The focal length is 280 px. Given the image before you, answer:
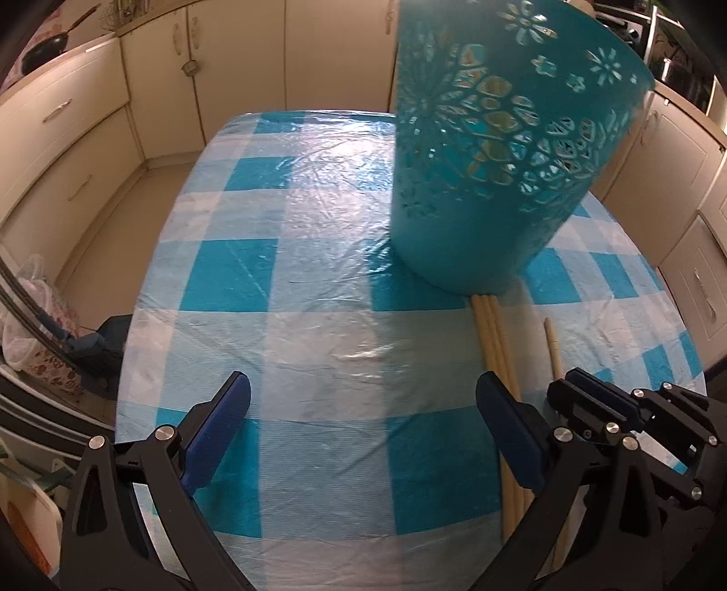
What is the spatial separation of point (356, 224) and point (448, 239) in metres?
0.07

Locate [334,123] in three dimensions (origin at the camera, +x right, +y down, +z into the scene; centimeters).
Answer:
(-3.1, -20.1, 28.2)

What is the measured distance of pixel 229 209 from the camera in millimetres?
187

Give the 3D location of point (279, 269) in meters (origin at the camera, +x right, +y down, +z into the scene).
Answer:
(-0.048, -0.015, 0.160)

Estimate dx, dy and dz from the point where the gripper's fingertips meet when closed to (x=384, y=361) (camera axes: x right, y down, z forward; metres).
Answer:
(0.012, -0.003, 0.003)

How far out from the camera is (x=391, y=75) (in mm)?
720

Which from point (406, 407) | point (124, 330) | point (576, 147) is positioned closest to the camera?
point (576, 147)

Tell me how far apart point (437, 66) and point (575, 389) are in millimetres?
155

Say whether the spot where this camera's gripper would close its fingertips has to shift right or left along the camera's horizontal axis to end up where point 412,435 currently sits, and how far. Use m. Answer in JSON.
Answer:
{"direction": "right", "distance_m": 0.024}

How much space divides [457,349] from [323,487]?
0.311 ft

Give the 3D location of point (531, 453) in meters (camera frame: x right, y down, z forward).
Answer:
(0.050, 0.047, 0.061)

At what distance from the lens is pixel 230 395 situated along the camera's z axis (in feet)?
0.30

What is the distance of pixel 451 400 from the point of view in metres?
0.12

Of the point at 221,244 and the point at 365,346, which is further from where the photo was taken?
the point at 221,244

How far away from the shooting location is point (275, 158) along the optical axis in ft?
0.75

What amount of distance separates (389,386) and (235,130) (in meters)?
0.32

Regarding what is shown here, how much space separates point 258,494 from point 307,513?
0.073 ft

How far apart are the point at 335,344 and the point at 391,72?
965mm

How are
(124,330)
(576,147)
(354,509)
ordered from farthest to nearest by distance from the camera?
(124,330) → (354,509) → (576,147)

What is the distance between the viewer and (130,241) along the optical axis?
72.5 cm

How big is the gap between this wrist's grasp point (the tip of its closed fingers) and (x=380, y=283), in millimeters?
53

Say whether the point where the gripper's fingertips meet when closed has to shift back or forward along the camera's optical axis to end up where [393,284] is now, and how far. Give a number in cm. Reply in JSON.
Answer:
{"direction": "forward", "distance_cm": 3.1}

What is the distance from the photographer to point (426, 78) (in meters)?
0.08

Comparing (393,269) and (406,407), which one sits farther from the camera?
(393,269)

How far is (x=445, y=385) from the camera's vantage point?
128 mm

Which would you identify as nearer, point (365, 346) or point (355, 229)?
point (365, 346)

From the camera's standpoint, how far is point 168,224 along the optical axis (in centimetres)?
17.4
